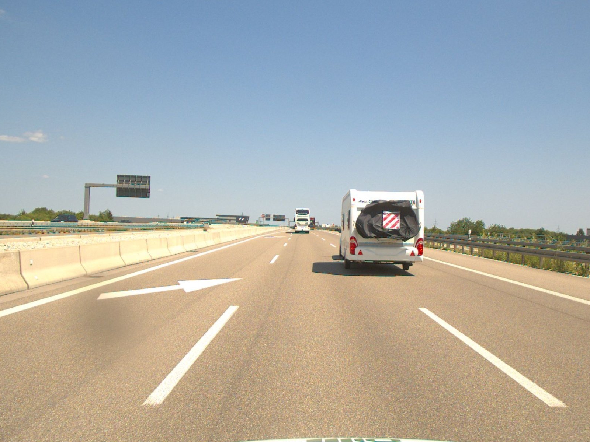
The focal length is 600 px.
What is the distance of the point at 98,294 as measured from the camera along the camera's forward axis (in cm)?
1264

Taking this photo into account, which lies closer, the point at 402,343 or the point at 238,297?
the point at 402,343

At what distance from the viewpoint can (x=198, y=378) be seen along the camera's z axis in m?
5.88

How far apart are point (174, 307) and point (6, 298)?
11.7ft

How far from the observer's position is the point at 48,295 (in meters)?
12.4

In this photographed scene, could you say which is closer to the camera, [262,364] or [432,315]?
[262,364]

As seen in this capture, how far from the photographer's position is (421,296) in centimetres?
1278

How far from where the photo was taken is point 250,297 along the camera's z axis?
12.4 meters

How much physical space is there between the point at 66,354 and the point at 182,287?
7.08 metres

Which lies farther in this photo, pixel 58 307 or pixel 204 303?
pixel 204 303

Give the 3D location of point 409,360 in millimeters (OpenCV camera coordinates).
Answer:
(1290, 1502, 6657)

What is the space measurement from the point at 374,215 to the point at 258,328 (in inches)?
324

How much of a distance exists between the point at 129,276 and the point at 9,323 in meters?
7.82

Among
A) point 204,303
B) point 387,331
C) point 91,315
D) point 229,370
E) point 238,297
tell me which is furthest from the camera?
point 238,297

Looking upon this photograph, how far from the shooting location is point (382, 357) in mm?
6823

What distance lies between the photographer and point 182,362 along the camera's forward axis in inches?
257

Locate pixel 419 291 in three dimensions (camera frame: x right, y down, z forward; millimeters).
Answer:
(2879, 1563, 13708)

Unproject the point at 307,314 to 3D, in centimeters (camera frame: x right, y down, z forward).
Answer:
(21, 151, 1013)

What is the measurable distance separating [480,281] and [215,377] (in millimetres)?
12104

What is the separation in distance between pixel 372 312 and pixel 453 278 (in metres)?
7.56

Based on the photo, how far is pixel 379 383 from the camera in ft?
18.9

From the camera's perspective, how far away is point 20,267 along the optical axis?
43.5 ft

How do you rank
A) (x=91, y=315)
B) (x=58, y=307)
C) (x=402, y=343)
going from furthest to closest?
(x=58, y=307) → (x=91, y=315) → (x=402, y=343)
